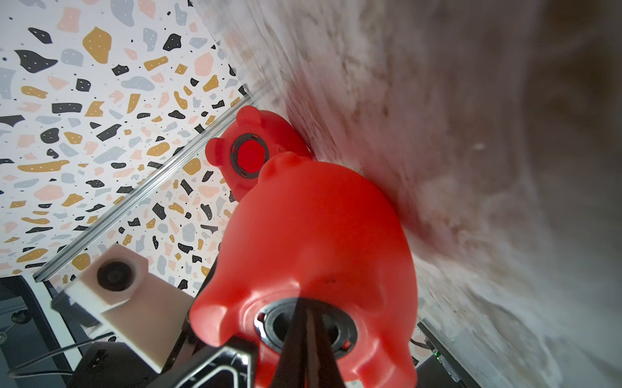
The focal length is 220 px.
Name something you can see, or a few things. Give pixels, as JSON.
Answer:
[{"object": "black round plug", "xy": [331, 328]}]

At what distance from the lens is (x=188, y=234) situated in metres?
0.76

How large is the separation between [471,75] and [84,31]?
0.58m

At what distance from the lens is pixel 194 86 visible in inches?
23.20

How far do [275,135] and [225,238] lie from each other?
0.457 ft

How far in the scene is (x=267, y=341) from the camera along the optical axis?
0.317 feet

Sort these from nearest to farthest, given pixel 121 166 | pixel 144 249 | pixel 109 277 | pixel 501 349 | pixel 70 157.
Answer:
pixel 501 349 → pixel 109 277 → pixel 70 157 → pixel 121 166 → pixel 144 249

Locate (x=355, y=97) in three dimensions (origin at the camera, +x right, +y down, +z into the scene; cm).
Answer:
(1.7, -3.1, 7.6)

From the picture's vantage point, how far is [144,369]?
0.606ft

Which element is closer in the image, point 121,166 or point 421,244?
point 421,244

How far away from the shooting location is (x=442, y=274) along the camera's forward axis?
11.7 cm

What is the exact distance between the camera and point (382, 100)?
0.205 ft

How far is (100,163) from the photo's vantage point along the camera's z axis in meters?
0.59

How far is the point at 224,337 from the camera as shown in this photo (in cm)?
9.4

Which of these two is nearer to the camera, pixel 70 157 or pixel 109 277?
pixel 109 277

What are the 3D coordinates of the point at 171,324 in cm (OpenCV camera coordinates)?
(-10.3, 9.5, 16.7)

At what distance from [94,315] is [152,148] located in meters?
0.65

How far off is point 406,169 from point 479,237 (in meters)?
0.03
